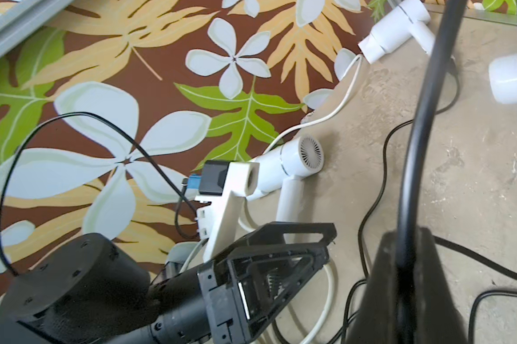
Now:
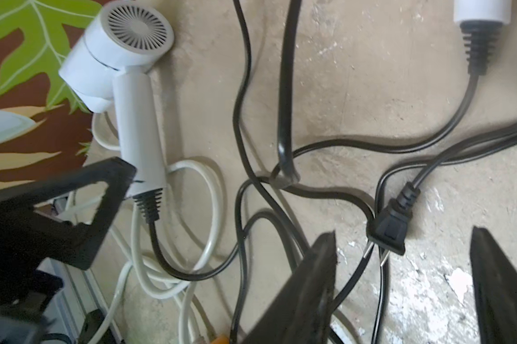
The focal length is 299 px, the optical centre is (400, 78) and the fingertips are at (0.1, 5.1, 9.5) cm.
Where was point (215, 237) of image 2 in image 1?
[323, 321]
